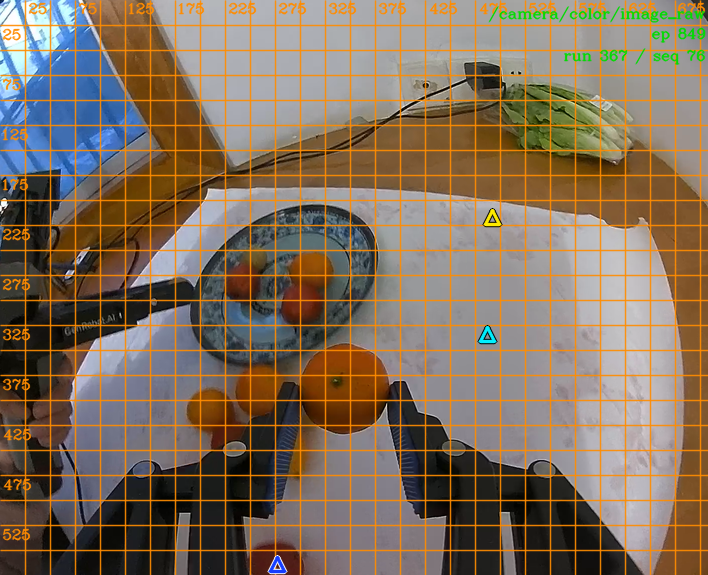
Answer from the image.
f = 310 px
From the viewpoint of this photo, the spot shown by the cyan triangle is 19.8 cm away.
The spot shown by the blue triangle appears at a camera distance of 11.2 cm.
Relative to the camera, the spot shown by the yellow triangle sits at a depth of 26.9 cm.
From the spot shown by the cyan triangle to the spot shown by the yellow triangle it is 12.8 cm.
